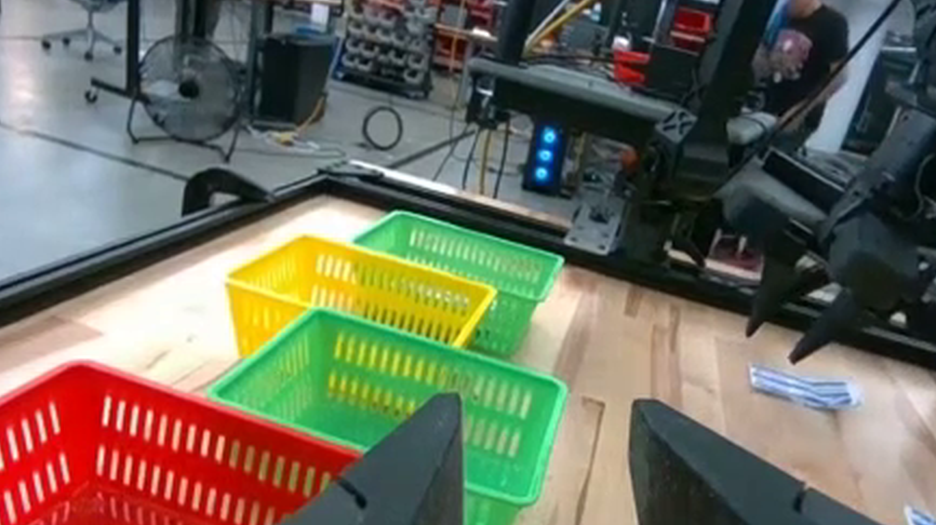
Where does the green bin near <342, 374> sit, left or right, with respect to the gripper?
Answer: Left.
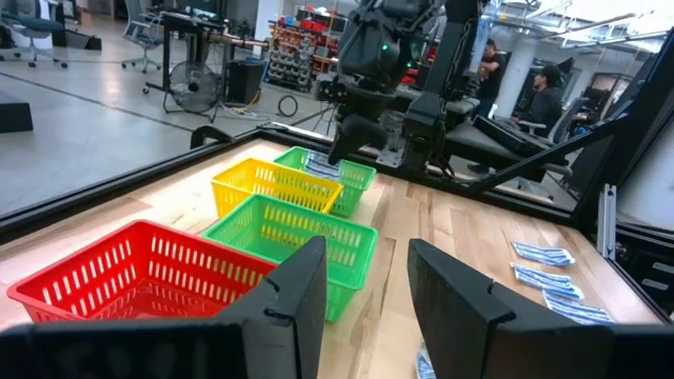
Where does the green bin near <270, 225> sit, left or right, with respect to the gripper?
Answer: Left.
